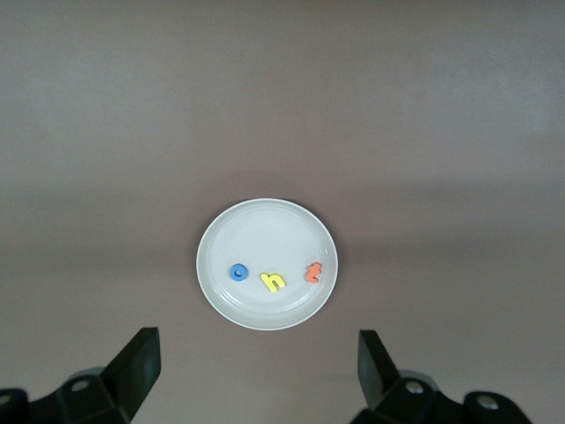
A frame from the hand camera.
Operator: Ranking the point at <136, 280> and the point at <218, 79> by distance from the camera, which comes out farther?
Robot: point at <136, 280>
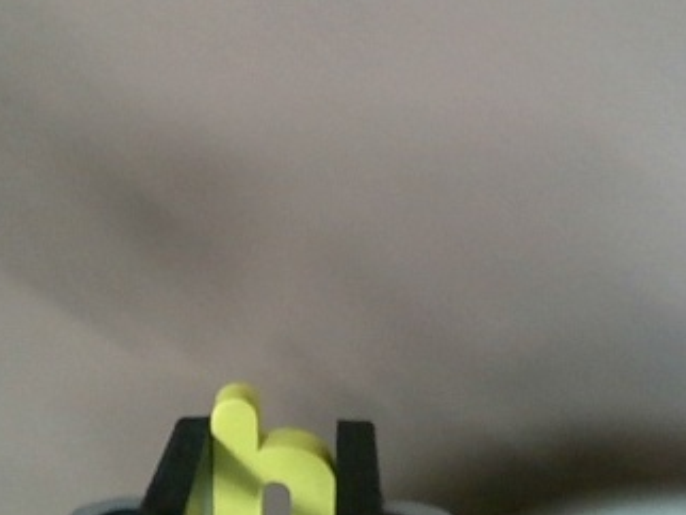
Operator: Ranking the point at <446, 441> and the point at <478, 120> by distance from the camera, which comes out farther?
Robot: point at <446, 441>
